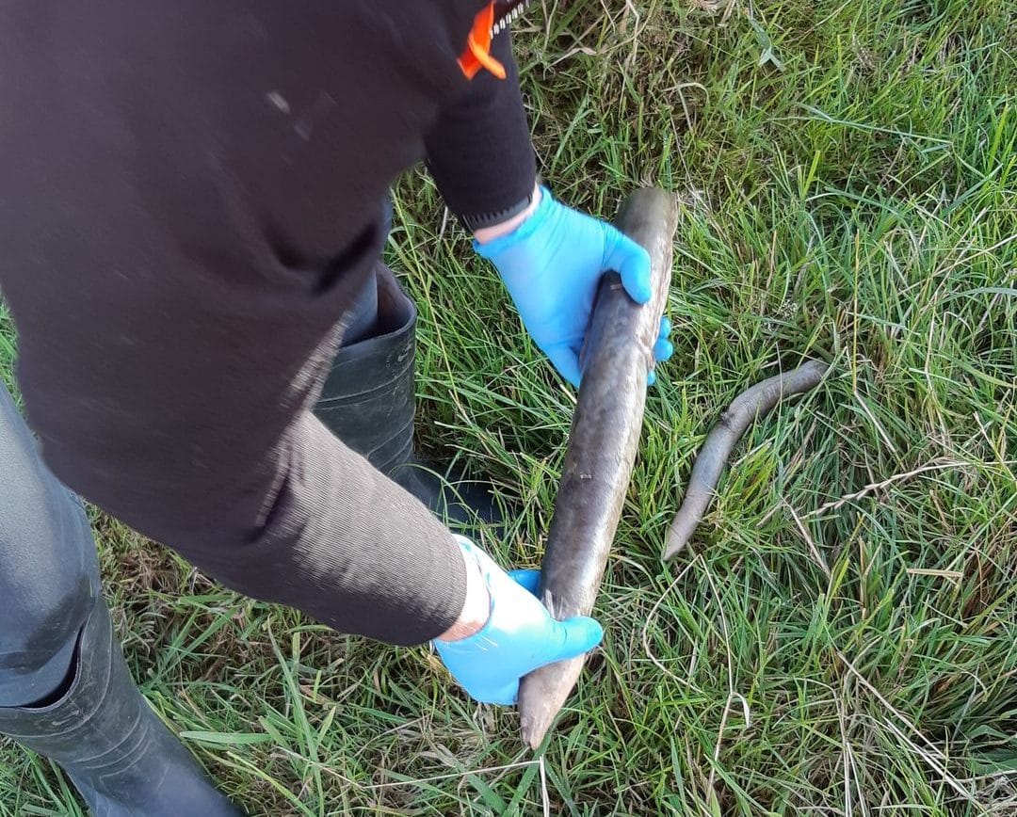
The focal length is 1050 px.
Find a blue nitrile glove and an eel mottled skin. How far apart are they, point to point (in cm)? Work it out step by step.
Blue nitrile glove: at (567, 277), depth ≈ 101.0 cm
Eel mottled skin: at (600, 448), depth ≈ 92.3 cm
Gap across the image ≈ 16.3 cm
Depth gap = 101.0 - 92.3 = 8.7 cm
Distance = √(gap across the image² + depth gap²) = √(16.3² + 8.7²) = 18.5 cm
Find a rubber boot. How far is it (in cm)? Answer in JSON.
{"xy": [392, 408], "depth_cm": 102.0}
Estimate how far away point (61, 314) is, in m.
0.541
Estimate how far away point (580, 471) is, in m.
0.921
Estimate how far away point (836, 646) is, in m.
1.007
